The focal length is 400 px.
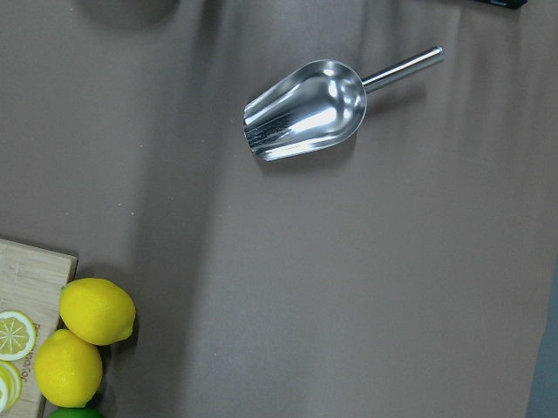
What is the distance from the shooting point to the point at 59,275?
474 millimetres

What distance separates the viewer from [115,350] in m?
0.490

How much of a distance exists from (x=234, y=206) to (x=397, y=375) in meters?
0.288

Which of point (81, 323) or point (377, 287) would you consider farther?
point (377, 287)

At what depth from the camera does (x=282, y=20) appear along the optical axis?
0.498m

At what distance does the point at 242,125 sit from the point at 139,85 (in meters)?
0.136

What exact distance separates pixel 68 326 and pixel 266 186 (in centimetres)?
27.0

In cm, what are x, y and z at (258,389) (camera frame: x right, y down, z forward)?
(-2.6, 22.3, 49.2)

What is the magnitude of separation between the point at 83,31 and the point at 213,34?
0.160 metres

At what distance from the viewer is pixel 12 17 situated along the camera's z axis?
0.493m

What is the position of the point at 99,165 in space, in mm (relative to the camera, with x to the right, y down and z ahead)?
(-220, -51, 493)

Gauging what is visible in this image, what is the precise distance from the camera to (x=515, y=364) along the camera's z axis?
497 mm

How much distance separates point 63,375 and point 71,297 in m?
0.083

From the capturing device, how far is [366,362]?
49.4 centimetres

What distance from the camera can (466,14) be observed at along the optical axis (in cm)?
50.1

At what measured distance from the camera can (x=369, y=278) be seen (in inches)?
19.51

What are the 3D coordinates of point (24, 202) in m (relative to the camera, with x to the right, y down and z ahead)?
(-0.311, -0.006, 0.491)

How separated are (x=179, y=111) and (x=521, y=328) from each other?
50.1cm

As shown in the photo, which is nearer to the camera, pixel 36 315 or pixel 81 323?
pixel 81 323

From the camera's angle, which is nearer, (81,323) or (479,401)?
(81,323)

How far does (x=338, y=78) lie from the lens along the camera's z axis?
46.1cm
